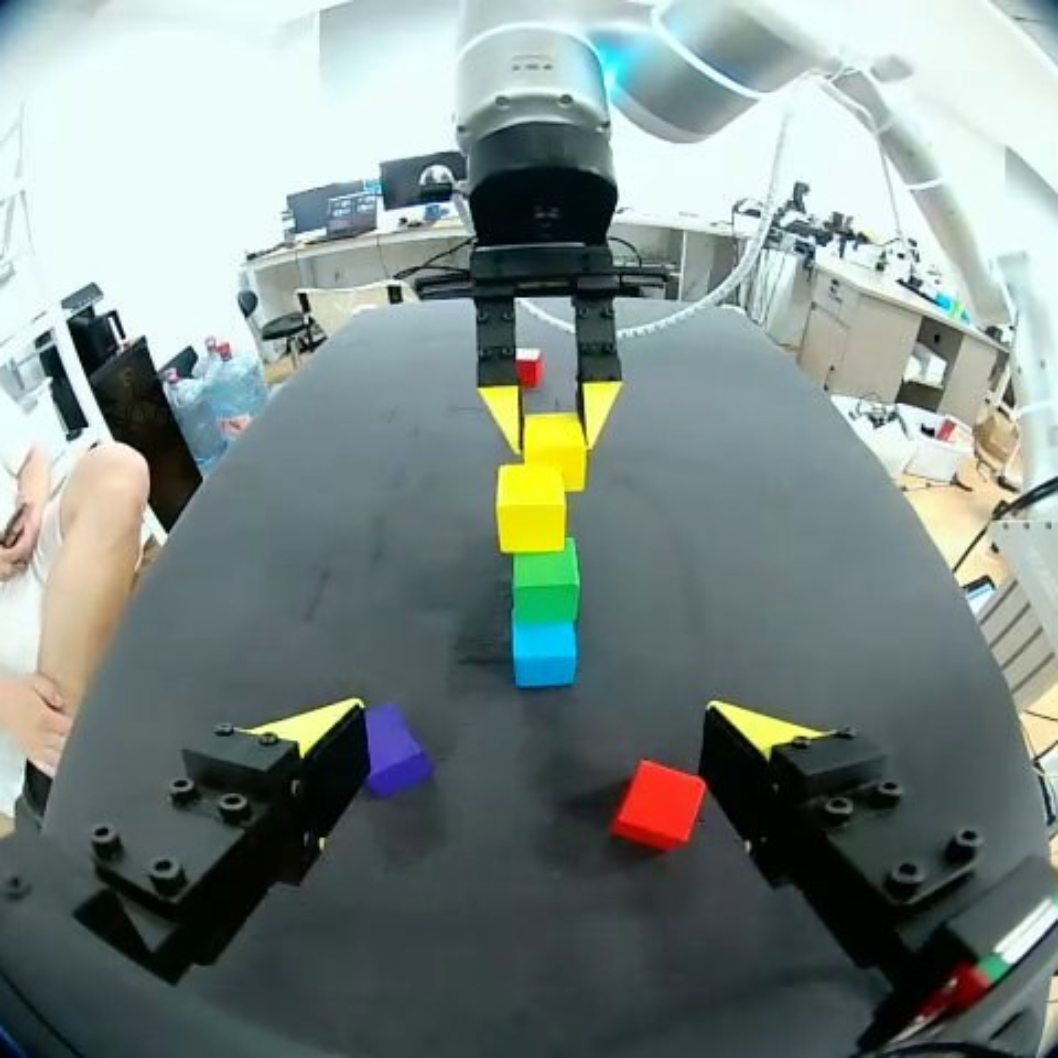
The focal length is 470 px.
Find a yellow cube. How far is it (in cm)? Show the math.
Pixel: (527, 490)
Edge pixels: (531, 463), (531, 552)
Size in the image = 552 - 463 = 89 px
Physical size ≈ 4.2 cm
Distance = focal length * physical size / size in the image = 470 * 4.2 / 89 = 22.2 cm
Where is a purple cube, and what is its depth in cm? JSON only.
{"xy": [402, 765], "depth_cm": 18.2}
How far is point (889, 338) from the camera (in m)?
1.426
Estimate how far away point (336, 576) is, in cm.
29.2
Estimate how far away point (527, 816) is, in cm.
18.7
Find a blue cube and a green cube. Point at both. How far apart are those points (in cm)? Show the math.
Blue cube: at (543, 649), depth ≈ 21.8 cm
Green cube: at (543, 578), depth ≈ 21.1 cm
Difference in the image plane ≈ 3.4 cm
Depth difference = 21.8 - 21.1 = 0.7 cm
Total distance = sqrt(difference in the image plane^2 + depth difference^2) = sqrt(3.4^2 + 0.7^2) = 3.5 cm
